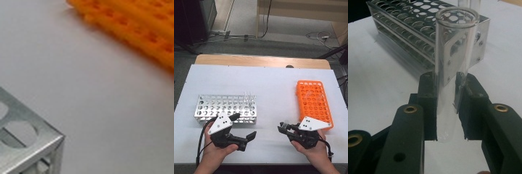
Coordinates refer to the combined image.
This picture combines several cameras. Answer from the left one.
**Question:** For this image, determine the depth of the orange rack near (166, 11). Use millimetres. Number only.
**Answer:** 388

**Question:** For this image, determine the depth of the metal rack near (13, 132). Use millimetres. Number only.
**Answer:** 182

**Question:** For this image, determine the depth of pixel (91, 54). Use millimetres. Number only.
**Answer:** 384

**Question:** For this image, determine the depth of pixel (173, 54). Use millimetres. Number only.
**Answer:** 367

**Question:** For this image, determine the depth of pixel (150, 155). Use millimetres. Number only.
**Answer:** 278

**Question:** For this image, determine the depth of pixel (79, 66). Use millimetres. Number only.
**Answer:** 362

